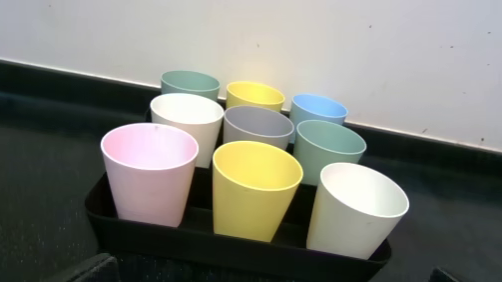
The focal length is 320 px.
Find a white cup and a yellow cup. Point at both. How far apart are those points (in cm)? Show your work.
White cup: pixel (363, 189), depth ≈ 29.1 cm
Yellow cup: pixel (256, 170), depth ≈ 31.2 cm
Offset in the image plane ≈ 9.8 cm
Depth offset = 31.2 - 29.1 = 2.1 cm
Distance = √(offset in the image plane² + depth offset²) = √(9.8² + 2.1²) = 10.0 cm
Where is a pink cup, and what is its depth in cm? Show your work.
Location: (150, 150)
Opposite edges: (138, 220), (153, 124)
Apparent size = √((153 - 138)² + (220 - 124)²) = 97 px
Actual size ≈ 8.8 cm
Depth = focal length · actual size / apparent size = 320 · 8.8 / 97 = 29.0 cm
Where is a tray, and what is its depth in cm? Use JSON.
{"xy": [278, 258], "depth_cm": 27.9}
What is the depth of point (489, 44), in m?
0.466
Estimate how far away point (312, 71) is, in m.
0.479
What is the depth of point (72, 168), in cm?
36.0
